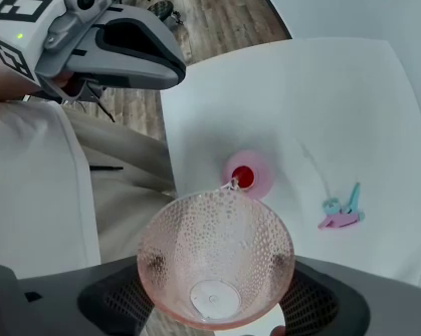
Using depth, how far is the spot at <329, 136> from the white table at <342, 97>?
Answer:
roughly 91 mm
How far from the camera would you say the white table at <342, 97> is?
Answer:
roughly 230 mm
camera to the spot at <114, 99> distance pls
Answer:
roughly 1478 mm
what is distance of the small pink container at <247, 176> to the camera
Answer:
roughly 134 mm
